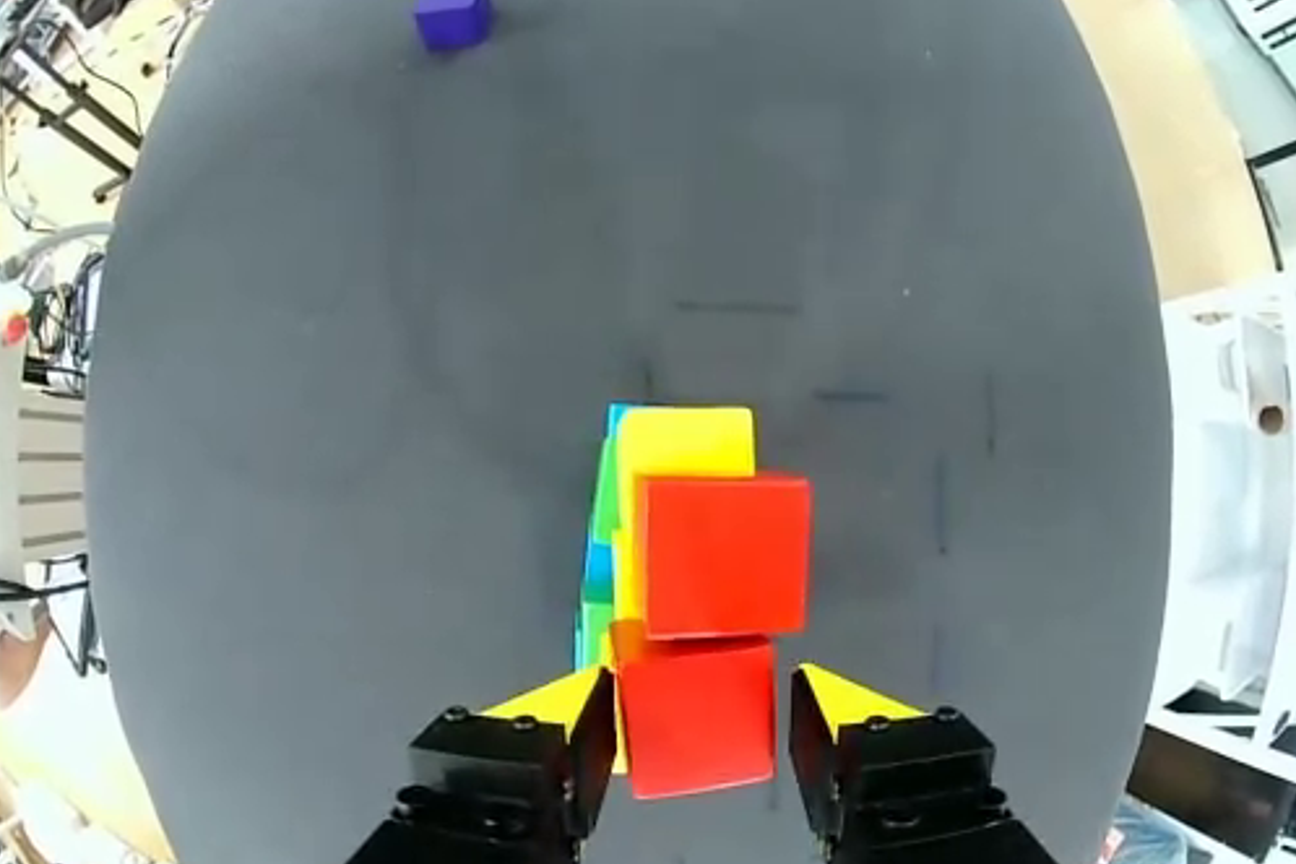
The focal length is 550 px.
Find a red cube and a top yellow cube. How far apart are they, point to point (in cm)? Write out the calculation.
Red cube: at (719, 542), depth ~ 9.6 cm
Top yellow cube: at (662, 438), depth ~ 12.3 cm
Difference in the image plane ~ 2.4 cm
Depth difference = 12.3 - 9.6 = 2.7 cm
Distance = sqrt(difference in the image plane**2 + depth difference**2) = sqrt(2.4**2 + 2.7**2) = 3.6 cm
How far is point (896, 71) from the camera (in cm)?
23.0
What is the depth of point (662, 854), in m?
0.213
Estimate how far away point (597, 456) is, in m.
0.206
